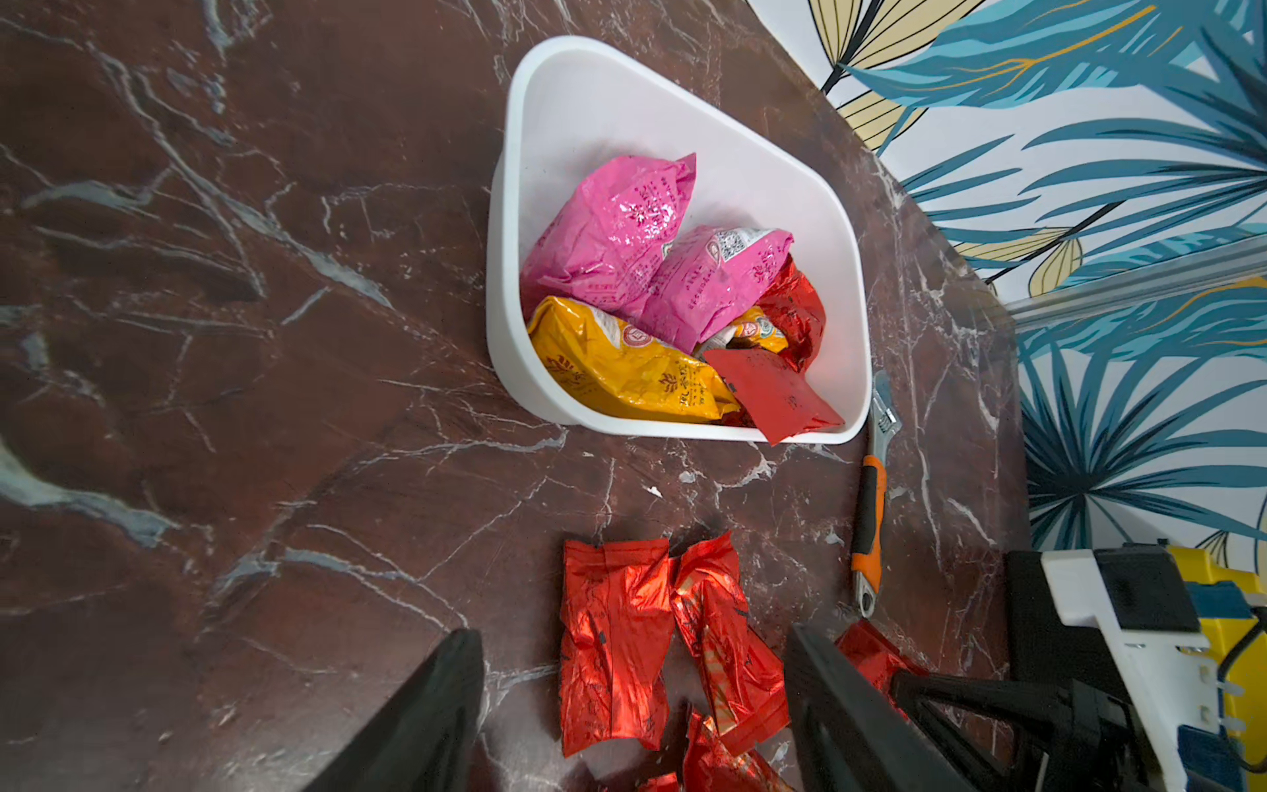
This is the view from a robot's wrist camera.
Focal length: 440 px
* **camera range to the pink bag at <596, 257> (mm):** 192
* **Euclidean the red tea bag at <617, 617>–the pink bag at <596, 257> (mm):** 153
* **the red tea bag at <617, 617> depth (from camera) (mm):** 206
* **the red tea bag at <617, 617> real width (mm):** 51
